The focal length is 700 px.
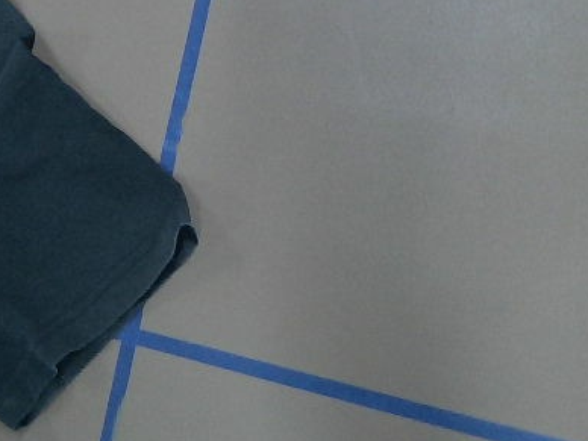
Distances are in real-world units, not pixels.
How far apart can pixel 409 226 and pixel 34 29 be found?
267 mm

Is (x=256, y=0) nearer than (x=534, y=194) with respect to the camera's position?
No

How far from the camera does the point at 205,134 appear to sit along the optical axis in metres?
0.420

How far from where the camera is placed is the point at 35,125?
0.431 m

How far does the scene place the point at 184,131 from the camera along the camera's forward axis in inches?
16.63

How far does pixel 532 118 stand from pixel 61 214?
282 mm

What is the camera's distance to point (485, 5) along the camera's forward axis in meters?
0.397

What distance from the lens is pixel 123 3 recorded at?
1.410ft

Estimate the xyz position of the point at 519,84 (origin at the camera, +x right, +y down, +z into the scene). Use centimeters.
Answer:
(12.3, -7.5, 39.3)

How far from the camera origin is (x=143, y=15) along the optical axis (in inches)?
16.83

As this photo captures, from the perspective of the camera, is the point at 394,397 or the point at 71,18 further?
the point at 71,18

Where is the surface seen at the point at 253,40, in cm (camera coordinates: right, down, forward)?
(-2.4, -10.8, 41.7)

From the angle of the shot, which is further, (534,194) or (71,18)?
(71,18)

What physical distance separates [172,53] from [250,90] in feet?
0.183

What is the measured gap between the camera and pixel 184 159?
42.2 centimetres

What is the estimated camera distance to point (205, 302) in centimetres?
41.8

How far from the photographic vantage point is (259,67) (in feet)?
1.363

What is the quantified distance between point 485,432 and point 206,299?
17.1cm

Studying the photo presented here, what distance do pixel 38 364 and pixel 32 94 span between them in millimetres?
169

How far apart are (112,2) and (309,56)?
131 mm

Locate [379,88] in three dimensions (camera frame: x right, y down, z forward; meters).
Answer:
(0.049, -0.076, 0.405)
